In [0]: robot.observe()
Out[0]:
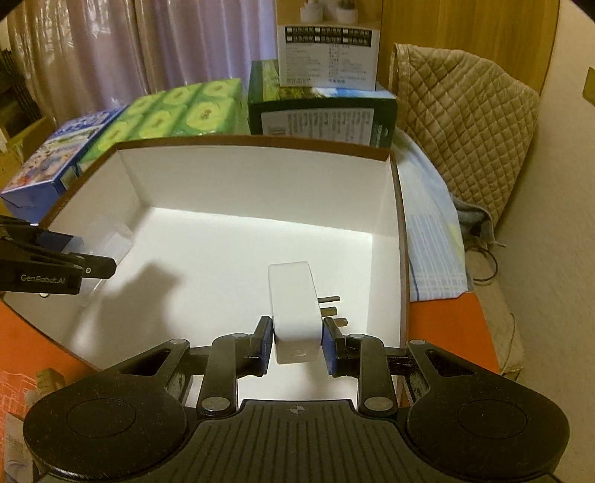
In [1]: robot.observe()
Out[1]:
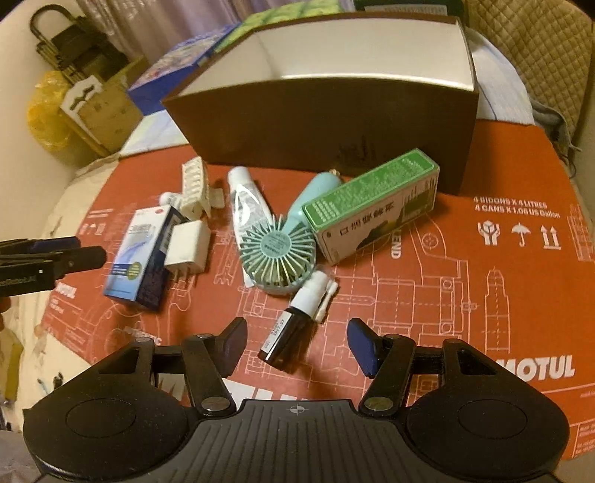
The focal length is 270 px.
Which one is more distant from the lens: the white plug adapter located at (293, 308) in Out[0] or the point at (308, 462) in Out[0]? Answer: The white plug adapter located at (293, 308) in Out[0] is deeper.
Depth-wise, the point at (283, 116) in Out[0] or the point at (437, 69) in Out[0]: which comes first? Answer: Should be the point at (283, 116) in Out[0].
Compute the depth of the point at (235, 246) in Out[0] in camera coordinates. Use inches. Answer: 12.5 inches or so.
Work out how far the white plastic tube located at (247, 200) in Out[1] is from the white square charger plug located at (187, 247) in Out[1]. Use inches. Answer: Straight line: 3.1 inches.
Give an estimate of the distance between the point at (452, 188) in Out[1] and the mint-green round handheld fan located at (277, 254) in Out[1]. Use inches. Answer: About 6.9 inches.
